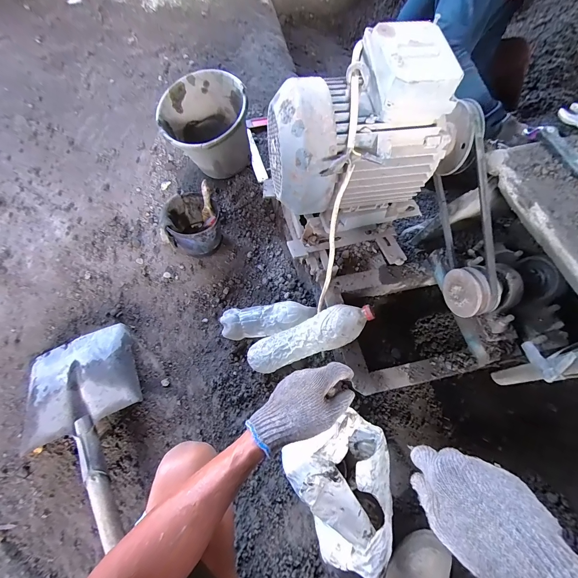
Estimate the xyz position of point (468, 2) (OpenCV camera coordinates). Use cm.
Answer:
(47.1, -75.1, 74.2)

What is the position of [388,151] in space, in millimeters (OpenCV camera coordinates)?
(166, -229, 471)

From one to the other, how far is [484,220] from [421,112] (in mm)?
241

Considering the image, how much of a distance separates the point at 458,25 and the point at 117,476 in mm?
1400

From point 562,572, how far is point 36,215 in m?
1.287

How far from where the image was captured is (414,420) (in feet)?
2.177

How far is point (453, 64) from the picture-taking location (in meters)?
0.414

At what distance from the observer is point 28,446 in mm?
564

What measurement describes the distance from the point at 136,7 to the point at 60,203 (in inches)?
47.15

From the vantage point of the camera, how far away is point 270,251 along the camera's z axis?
0.892m

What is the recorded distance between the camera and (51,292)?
0.801 metres

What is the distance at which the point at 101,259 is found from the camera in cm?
86.7

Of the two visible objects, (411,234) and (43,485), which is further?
(411,234)

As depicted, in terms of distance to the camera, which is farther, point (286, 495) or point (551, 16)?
point (551, 16)

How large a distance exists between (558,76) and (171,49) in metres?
1.693

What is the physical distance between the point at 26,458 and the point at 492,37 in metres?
1.797

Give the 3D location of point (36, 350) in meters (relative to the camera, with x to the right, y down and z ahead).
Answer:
(-0.654, 0.159, 0.733)

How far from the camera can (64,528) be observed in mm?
578

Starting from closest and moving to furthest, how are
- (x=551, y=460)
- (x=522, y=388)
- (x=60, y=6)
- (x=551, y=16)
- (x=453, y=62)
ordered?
(x=453, y=62)
(x=551, y=460)
(x=522, y=388)
(x=551, y=16)
(x=60, y=6)

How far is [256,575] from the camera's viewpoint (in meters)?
0.541

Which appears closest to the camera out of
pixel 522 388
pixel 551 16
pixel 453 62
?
pixel 453 62

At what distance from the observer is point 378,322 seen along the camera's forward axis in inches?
29.50
